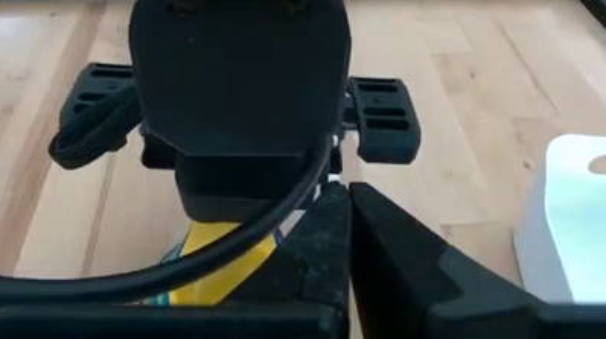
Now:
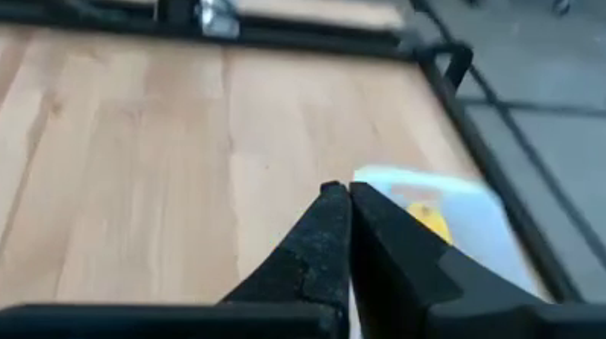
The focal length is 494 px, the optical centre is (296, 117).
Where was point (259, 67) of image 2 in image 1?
[373, 14]
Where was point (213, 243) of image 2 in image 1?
hidden
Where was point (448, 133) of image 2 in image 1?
out of view
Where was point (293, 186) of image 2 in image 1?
[442, 163]
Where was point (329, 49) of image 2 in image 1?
out of view
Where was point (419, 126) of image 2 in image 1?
[594, 70]
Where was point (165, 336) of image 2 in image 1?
on the gripper
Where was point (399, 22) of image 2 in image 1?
out of view
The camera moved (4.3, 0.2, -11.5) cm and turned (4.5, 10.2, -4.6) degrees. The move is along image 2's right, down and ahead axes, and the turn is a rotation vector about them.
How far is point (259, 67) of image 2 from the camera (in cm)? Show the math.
Same point in image 1: (373, 14)
Lens distortion: small
With the camera's turn undone = (373, 14) rotated by (-4.5, -10.2, 4.6) degrees = (290, 58)
Shift in x = 290 - 259 = 31 px
Pixels from centre = 290 - 296 = -6 px
Depth = (focal length × move right - pixels from centre × move ahead) / shift = (494 × 4.3 - (-6) × (-11.5)) / 31 = (2124.2 - 69) / 31 = 2055.2 / 31 = 66.3 cm
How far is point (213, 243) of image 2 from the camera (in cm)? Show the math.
Same point in image 1: hidden, so can't triangulate
Depth by eye ≈ 43.5 cm
